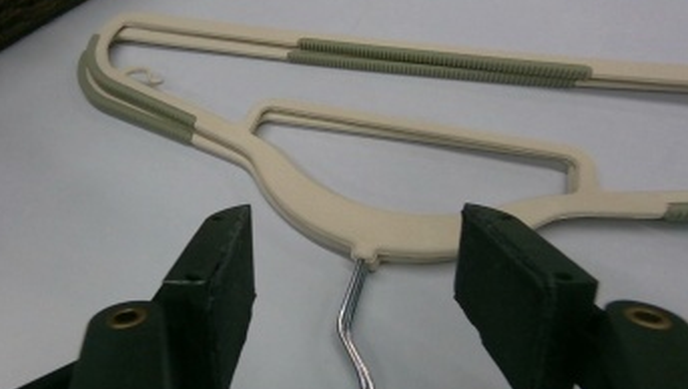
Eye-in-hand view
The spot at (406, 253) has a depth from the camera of 16.6cm.
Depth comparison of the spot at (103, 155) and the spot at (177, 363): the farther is the spot at (103, 155).
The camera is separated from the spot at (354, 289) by 16.1cm.
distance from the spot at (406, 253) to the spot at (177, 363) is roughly 11.0cm
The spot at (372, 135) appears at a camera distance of 21.1cm.
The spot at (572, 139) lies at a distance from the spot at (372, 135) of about 8.8cm.
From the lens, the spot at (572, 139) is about 19.9cm away.
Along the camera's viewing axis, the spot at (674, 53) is 22.7cm out.
